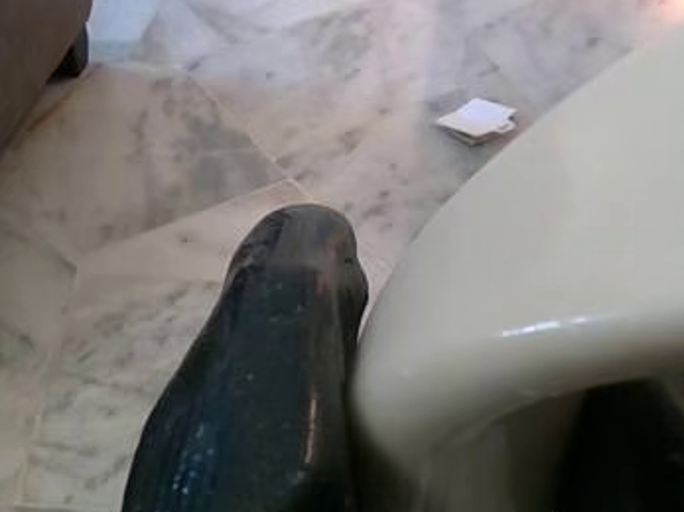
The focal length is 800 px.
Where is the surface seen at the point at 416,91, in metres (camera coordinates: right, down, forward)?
(0.118, -0.260, 1.268)

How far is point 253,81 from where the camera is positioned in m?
1.286

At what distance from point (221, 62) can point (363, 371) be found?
4.311ft

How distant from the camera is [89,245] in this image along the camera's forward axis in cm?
103.8

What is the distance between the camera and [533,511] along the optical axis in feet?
0.260

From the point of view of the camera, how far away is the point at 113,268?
1010mm

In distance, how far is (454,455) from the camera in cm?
6.7

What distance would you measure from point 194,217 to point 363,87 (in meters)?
0.376

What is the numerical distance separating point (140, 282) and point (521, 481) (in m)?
0.961

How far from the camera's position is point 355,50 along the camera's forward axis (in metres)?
1.349

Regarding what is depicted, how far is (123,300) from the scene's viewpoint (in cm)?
97.6

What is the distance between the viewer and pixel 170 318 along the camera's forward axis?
95.9 centimetres

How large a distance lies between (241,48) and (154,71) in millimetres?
153

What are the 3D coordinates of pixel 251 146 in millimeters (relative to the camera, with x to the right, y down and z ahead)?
(-134, -160, 1176)

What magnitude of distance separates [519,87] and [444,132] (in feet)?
0.567

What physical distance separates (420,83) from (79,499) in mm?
806

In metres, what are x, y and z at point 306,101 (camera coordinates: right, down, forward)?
(-0.056, -0.241, 1.251)

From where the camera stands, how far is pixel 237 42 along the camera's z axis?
1.361 m
